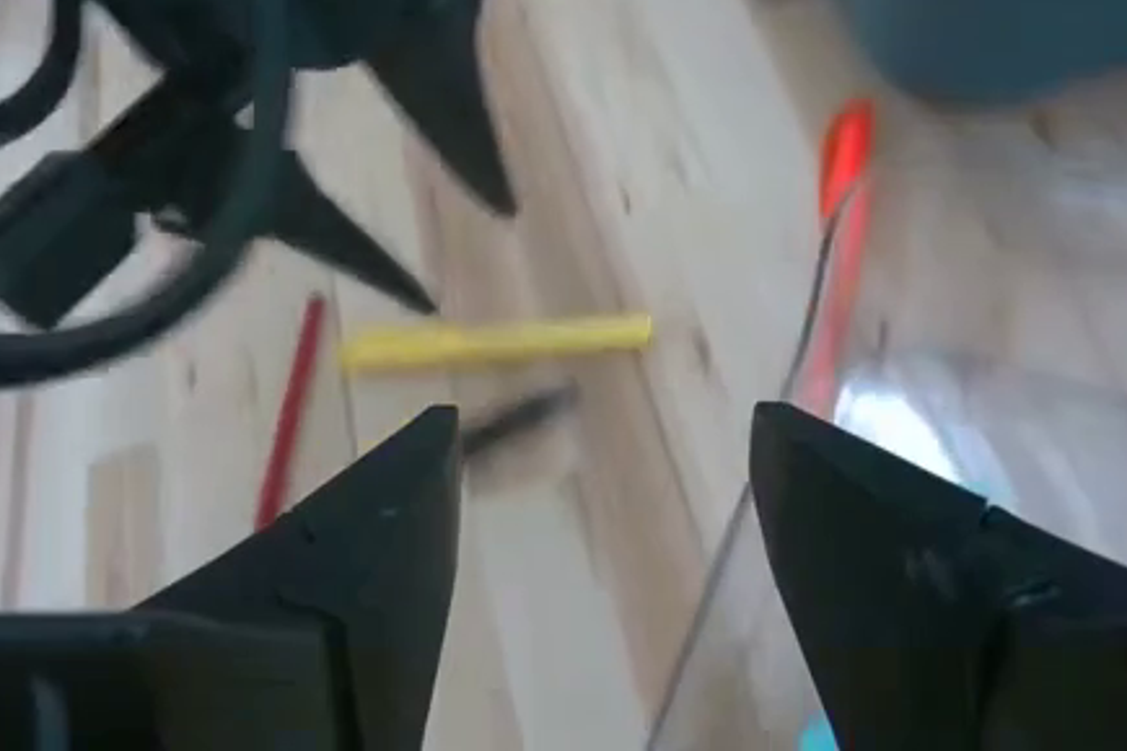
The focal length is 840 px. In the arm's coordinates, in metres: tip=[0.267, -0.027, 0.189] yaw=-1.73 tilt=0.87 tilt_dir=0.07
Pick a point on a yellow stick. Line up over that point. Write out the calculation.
Yellow stick: at (439, 345)
Going straight down, the gripper lands at: (716, 616)
Offset right in the image: about -0.103 m
Offset up in the image: about 0.109 m
Image right, in the arm's axes = (cos(yaw), sin(yaw)) = (cos(-1.73), sin(-1.73)) = (-0.159, -0.987)
Image up, in the arm's axes = (-sin(yaw), cos(yaw)) = (0.987, -0.159)
Move = offset right * image right + offset up * image up = -0.103 * (-0.159, -0.987) + 0.109 * (0.987, -0.159) = (0.124, 0.084) m
New position = tip + move = (0.267, -0.027) + (0.124, 0.084) = (0.391, 0.057) m
Length of the move = sqrt(0.124^2 + 0.084^2) = 0.150 m
Lined up to begin with (within 0.02 m)? 0.150 >= 0.02, so no
